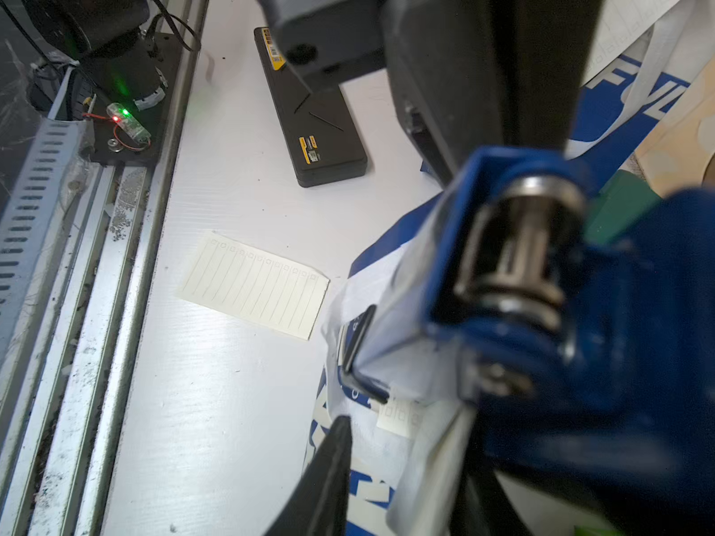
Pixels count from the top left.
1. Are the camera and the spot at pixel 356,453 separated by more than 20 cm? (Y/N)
N
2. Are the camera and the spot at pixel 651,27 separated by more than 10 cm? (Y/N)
Y
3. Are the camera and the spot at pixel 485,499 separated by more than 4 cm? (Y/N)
Y
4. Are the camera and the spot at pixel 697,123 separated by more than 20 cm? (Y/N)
Y
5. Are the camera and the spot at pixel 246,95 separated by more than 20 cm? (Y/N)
Y
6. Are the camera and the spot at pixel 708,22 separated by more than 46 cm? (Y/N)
N
